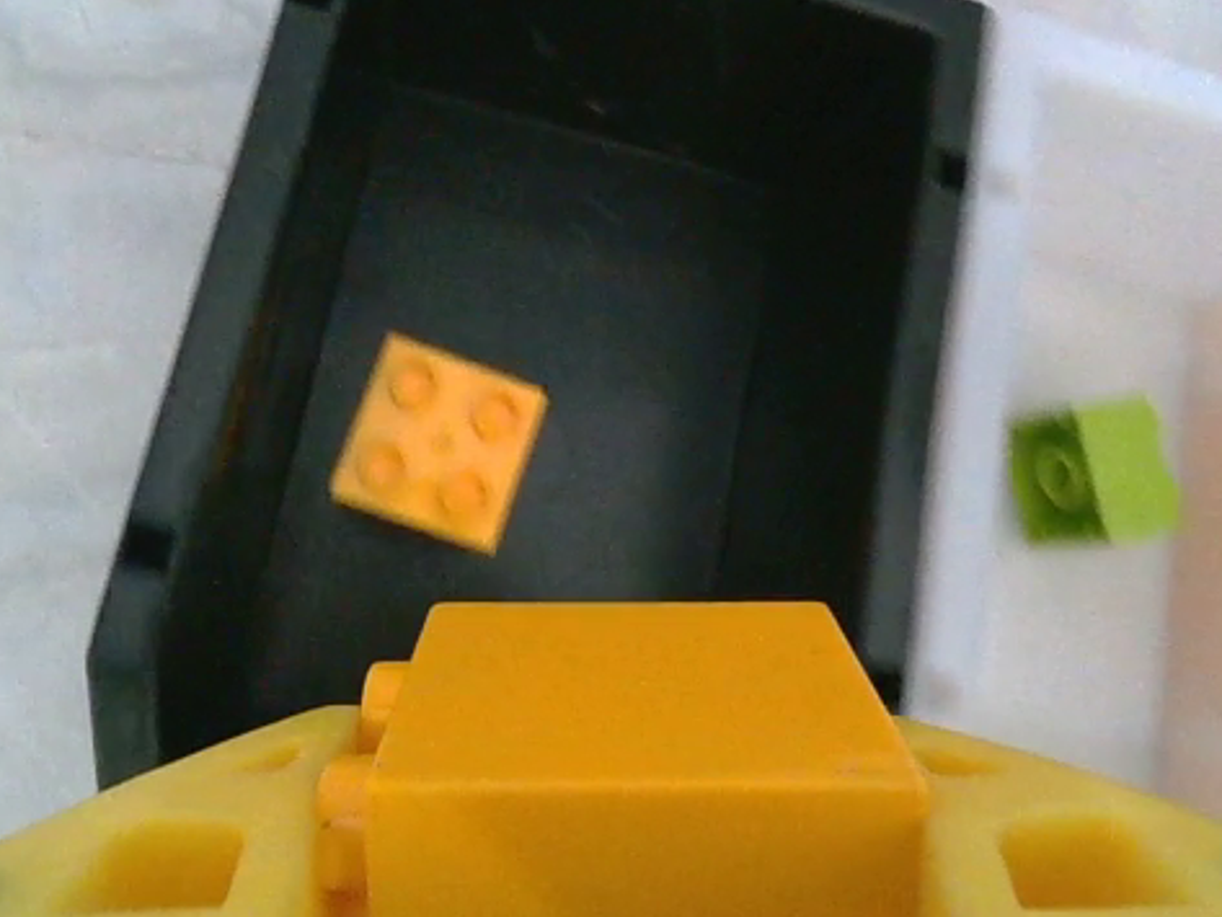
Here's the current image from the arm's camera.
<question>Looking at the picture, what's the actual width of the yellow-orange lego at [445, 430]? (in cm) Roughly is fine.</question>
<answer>3 centimeters</answer>
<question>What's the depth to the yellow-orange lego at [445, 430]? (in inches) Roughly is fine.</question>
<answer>7 inches</answer>
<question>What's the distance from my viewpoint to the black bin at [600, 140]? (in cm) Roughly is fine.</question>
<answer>25 centimeters</answer>
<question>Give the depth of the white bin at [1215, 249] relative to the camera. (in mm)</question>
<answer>239 millimeters</answer>
